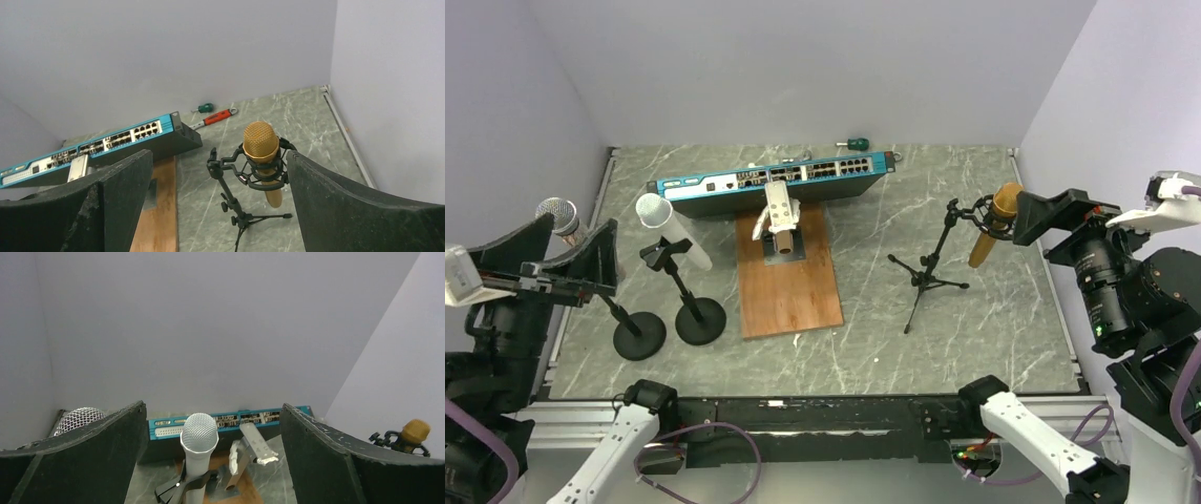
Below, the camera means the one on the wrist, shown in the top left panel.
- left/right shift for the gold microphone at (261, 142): right: 0.050 meters
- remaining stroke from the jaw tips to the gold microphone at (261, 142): 0.091 meters
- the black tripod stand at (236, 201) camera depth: 0.472 meters
